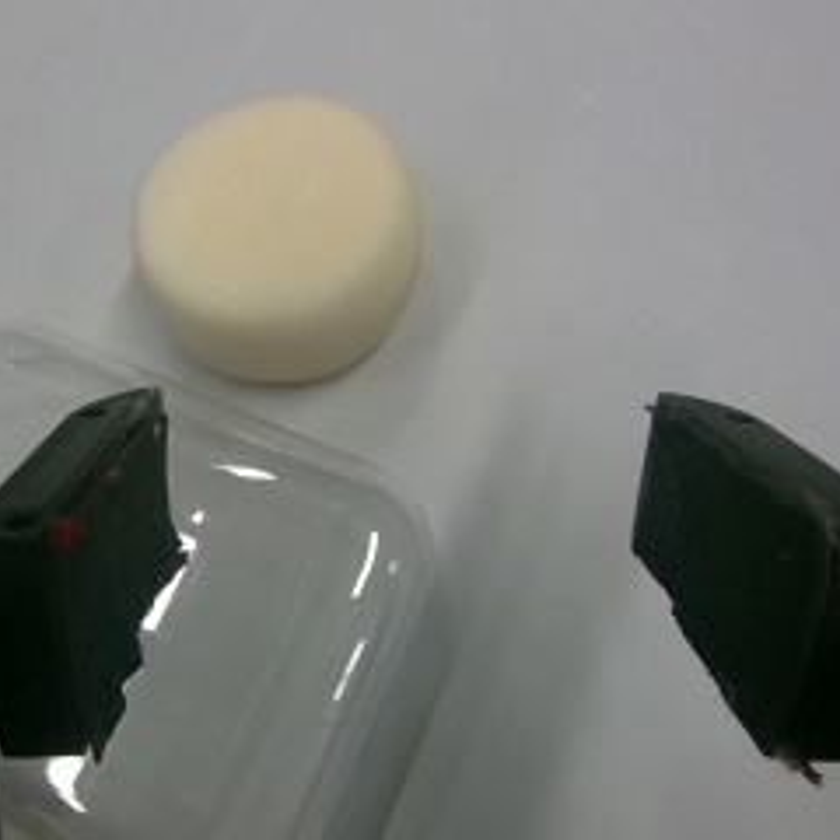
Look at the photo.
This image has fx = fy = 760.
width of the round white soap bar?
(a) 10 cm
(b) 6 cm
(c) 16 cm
(b) 6 cm
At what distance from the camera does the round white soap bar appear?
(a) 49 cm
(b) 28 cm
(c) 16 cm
(c) 16 cm
